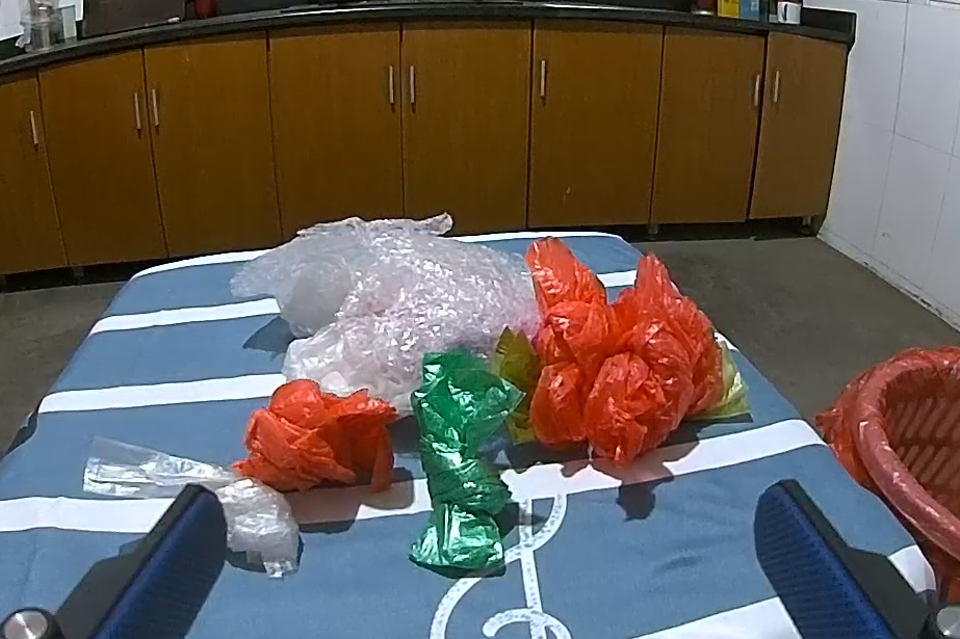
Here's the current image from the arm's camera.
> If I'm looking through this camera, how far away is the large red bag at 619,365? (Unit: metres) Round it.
0.38 m.
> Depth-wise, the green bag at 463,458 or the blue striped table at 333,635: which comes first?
The blue striped table.
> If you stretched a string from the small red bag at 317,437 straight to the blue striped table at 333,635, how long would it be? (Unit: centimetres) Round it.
11 cm.
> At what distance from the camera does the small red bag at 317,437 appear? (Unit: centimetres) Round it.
33 cm.
